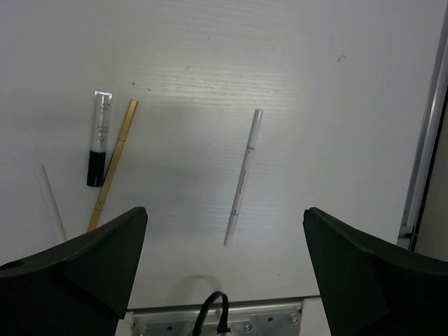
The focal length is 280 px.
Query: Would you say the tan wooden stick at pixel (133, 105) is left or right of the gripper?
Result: left
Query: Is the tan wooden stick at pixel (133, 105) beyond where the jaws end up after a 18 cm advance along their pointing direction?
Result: no
